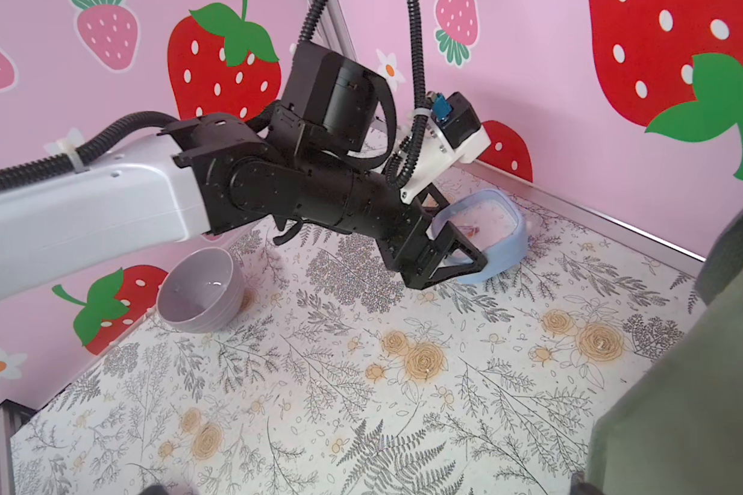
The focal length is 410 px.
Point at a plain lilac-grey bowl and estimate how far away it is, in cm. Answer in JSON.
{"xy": [200, 290], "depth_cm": 57.4}
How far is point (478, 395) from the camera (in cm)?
40.2
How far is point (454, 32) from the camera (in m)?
0.492
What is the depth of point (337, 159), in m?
0.287
